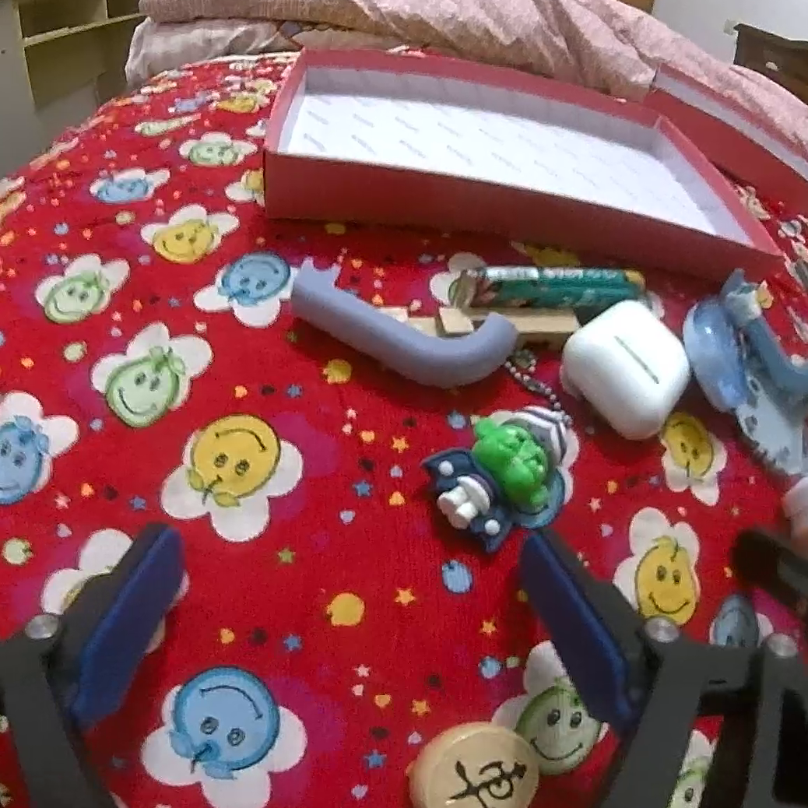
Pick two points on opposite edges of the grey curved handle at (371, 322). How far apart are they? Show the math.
True size ≈ 7.1 cm
Opposite edges: (291, 299), (504, 362)
Size in the image = √((504 - 291)² + (362 - 299)²) = 222 px
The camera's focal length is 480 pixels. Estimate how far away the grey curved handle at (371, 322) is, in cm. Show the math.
Depth = focal length · true size / size in the image = 480 · 7.1 / 222 = 15.4 cm
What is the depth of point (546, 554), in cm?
9.8
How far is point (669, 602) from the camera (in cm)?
11.2
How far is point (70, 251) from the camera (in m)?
0.18
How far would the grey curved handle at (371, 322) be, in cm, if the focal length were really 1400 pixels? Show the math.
Depth = focal length · true size / size in the image = 1400 · 7.1 / 222 = 44.8 cm
